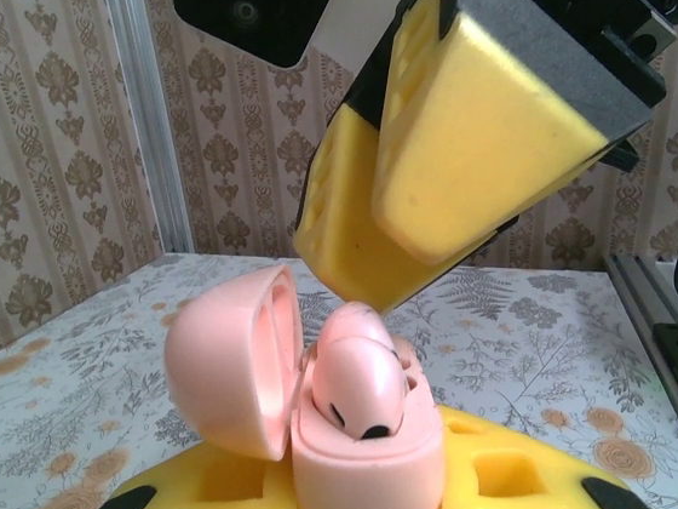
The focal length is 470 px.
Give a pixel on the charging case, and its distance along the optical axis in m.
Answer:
[367,474], 0.053 m

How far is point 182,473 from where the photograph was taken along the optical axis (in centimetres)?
6.6

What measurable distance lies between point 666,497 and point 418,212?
34.6 centimetres

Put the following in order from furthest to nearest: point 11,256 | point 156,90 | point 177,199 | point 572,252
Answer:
point 177,199 > point 156,90 > point 572,252 > point 11,256

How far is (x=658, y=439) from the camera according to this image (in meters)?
0.347

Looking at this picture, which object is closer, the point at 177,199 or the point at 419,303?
the point at 419,303

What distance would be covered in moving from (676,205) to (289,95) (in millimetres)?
579

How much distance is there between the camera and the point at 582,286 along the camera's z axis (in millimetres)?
590

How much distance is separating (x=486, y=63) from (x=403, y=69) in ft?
0.084

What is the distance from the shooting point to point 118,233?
2.575ft

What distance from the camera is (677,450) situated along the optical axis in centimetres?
33.6

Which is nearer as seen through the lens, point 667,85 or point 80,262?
point 667,85

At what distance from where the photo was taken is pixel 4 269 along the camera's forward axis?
2.002 ft

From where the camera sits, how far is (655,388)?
39.9 centimetres

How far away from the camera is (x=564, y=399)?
399 mm

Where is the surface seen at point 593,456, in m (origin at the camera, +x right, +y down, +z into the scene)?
(0.189, 0.150, 0.339)

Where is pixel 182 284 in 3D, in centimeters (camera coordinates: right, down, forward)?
(-23.2, 4.4, 70.8)

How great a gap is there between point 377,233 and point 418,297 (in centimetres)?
50.7
